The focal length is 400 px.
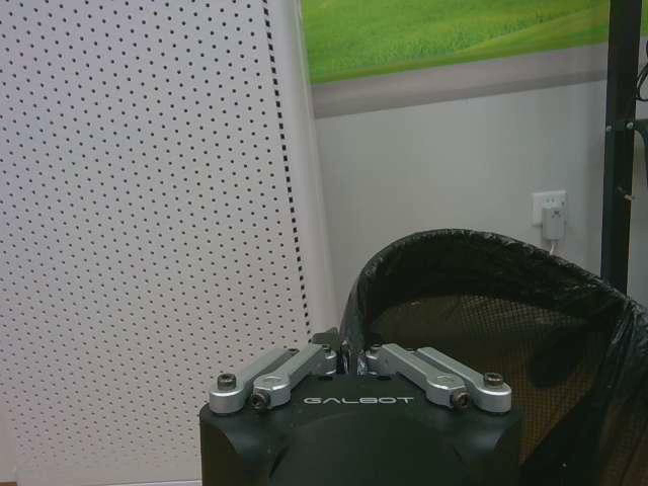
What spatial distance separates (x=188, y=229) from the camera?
558 mm

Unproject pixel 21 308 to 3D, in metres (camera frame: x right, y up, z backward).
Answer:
(-0.463, -0.086, -0.599)

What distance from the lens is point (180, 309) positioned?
58.6cm

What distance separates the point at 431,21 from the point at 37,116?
0.864 metres

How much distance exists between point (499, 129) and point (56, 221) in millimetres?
979

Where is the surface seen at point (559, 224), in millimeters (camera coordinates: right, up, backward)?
(599, 71, -1016)

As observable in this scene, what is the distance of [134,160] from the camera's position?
0.540 m

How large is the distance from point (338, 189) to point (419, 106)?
0.296 metres

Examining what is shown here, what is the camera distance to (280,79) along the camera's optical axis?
517 millimetres

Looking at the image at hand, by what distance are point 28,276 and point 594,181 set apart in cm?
124.0

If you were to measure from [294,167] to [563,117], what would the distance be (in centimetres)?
81.4

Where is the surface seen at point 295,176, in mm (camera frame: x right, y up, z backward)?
(-42, 103, -545)

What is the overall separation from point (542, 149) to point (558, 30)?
0.278 metres

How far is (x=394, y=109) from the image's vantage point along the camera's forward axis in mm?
1016

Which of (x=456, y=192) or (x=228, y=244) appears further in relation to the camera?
(x=456, y=192)

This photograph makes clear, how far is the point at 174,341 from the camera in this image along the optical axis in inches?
23.57

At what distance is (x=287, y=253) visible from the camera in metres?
0.560

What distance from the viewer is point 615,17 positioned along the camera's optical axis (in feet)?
2.750

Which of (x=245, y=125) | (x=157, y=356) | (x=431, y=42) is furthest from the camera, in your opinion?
(x=431, y=42)

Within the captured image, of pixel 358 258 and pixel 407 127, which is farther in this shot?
pixel 358 258

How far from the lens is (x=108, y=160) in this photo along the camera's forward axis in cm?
54.2

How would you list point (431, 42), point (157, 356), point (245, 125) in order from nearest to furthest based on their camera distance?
point (245, 125)
point (157, 356)
point (431, 42)

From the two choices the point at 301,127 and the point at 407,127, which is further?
the point at 407,127
